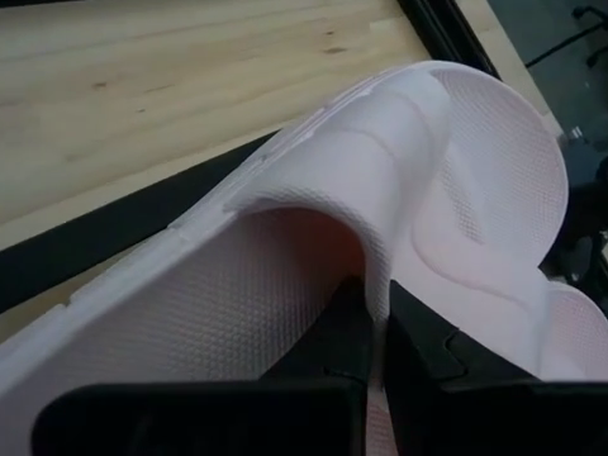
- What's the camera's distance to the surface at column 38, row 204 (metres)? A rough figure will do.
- 0.23 meters
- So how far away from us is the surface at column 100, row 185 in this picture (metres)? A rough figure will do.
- 0.24 meters
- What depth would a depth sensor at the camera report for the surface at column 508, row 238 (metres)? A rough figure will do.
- 0.16 meters
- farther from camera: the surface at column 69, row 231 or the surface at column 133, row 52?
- The surface at column 133, row 52
